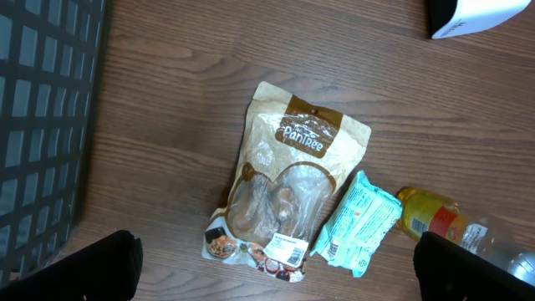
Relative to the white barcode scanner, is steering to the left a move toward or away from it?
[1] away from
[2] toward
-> 1
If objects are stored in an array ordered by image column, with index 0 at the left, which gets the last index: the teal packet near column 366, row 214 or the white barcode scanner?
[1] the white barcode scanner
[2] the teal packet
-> 1
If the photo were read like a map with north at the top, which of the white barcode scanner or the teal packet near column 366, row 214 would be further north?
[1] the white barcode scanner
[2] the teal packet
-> 1
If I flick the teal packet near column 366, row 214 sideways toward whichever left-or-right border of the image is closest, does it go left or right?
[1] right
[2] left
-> 1
